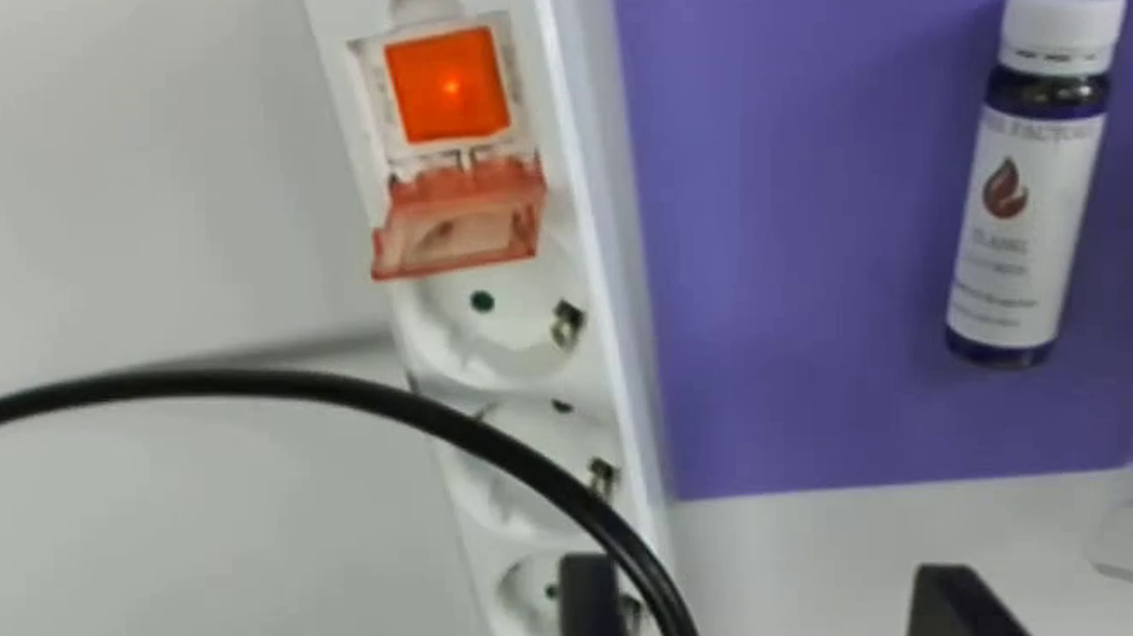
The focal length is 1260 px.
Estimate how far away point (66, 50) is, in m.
0.289
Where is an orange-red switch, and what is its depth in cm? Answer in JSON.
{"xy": [447, 83], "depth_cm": 24.8}
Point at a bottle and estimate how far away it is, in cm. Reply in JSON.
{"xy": [1045, 97], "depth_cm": 25.0}
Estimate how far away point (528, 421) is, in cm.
29.6
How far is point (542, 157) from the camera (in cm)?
25.2
